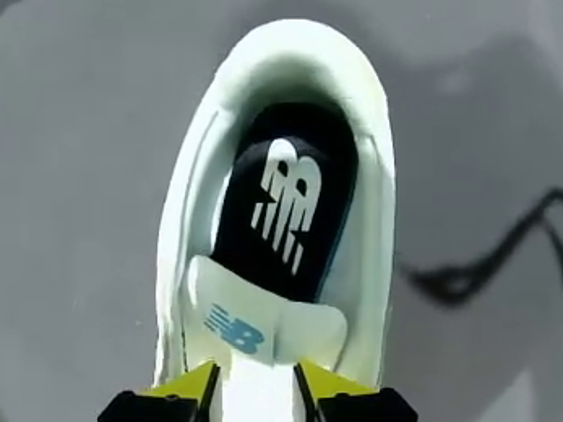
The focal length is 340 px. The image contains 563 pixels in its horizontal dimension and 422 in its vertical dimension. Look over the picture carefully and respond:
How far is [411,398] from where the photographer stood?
0.205 meters

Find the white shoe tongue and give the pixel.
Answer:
(260, 330)

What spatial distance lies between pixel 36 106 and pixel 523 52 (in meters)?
0.364

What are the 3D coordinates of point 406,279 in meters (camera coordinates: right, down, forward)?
(0.078, 0.041, 0.201)

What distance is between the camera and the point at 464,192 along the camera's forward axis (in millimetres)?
198

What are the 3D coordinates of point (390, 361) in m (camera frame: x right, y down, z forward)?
(0.074, 0.097, 0.204)

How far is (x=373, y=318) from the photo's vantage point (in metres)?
0.108

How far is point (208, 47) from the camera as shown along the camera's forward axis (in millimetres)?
197

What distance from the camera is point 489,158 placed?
0.196 metres

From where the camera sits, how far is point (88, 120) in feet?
0.660

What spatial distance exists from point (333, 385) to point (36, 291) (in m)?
0.235

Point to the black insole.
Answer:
(283,198)

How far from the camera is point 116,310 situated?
207 mm

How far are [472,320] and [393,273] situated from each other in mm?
72

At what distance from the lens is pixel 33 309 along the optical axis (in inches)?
8.24

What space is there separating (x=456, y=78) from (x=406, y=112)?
0.048 metres
